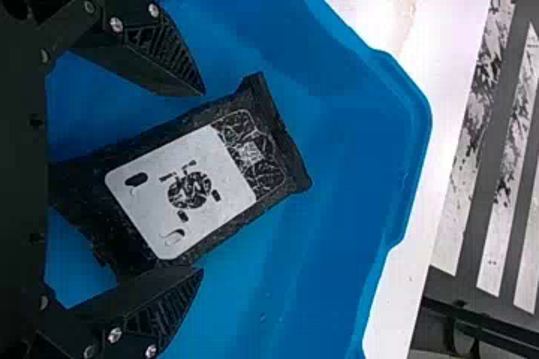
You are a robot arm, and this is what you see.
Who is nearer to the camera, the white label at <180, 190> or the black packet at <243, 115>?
That would be the white label.
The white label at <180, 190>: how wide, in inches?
Close to 2.5 inches.
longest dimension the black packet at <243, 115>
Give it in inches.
5.2 inches or so.
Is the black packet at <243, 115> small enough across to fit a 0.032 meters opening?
No.
